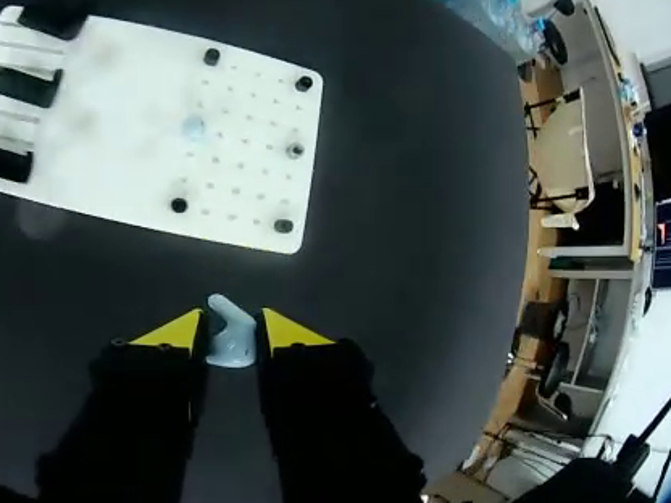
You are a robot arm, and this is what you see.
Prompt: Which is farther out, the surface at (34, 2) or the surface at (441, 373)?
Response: the surface at (441, 373)

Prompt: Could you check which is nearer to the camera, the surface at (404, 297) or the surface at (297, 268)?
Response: the surface at (297, 268)

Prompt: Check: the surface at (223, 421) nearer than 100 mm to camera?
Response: no

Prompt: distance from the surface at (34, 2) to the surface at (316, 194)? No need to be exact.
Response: approximately 309 mm

